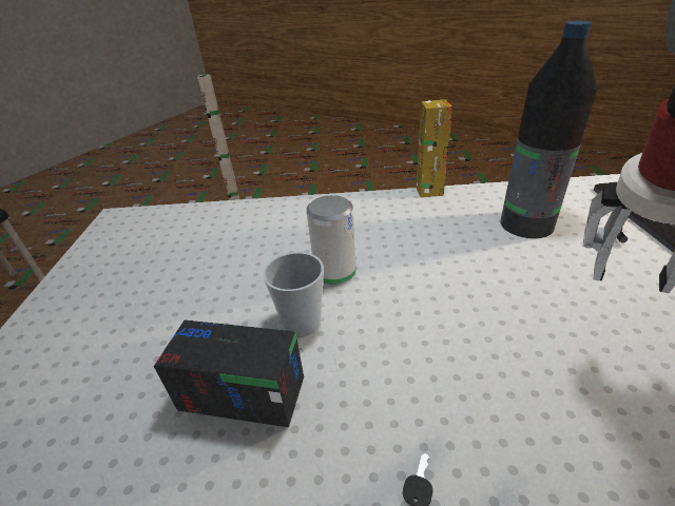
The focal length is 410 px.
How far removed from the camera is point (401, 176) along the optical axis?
2.700 meters

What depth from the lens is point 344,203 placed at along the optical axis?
1.860ft

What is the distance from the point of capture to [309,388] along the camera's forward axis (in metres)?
0.473

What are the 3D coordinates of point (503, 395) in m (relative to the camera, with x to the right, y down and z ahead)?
(0.184, 0.159, 0.450)

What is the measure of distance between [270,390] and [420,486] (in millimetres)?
166

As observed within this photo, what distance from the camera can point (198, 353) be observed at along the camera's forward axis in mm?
421

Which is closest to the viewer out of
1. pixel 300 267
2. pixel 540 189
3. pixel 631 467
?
pixel 631 467

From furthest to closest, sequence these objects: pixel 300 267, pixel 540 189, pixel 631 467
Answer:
pixel 540 189, pixel 300 267, pixel 631 467

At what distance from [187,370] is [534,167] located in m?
0.549

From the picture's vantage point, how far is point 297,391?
462mm

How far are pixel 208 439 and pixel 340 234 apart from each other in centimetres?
29.4

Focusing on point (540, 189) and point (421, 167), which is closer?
point (540, 189)

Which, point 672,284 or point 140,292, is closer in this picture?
point 672,284

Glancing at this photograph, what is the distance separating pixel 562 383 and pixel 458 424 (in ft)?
0.443

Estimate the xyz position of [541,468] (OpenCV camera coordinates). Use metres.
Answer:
(0.194, 0.206, 0.386)

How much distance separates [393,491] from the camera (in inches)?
14.89

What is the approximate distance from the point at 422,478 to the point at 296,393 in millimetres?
156

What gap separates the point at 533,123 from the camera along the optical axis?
0.583 metres

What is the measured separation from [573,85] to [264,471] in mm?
597

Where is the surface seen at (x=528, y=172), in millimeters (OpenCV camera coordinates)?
(292, -123, 619)

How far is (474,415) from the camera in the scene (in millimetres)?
433

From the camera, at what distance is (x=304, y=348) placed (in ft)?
1.711

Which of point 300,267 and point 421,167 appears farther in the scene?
point 421,167
